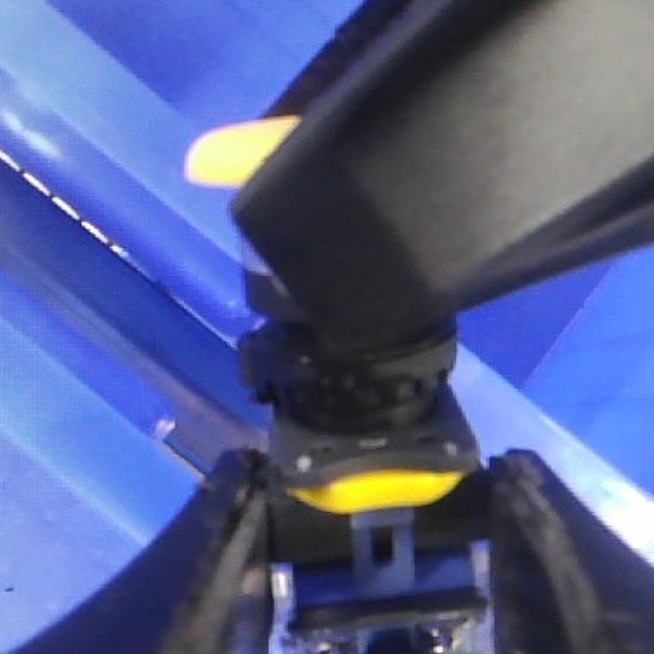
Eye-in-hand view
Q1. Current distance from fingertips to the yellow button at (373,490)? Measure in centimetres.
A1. 1.3 centimetres.

